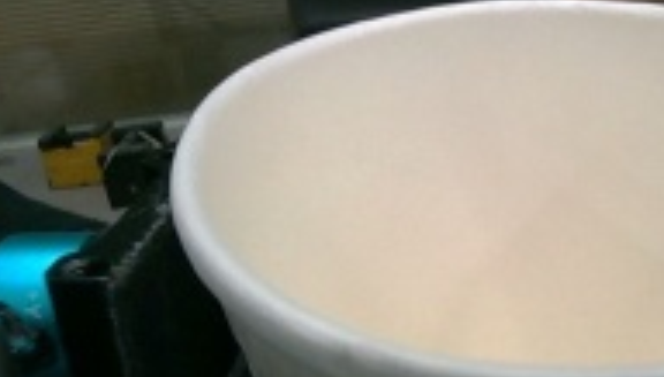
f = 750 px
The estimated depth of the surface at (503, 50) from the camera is 0.11 metres.
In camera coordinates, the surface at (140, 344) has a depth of 0.08 metres.
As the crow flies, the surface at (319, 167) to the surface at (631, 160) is 0.04 metres.
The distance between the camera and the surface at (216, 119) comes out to 0.09 metres.
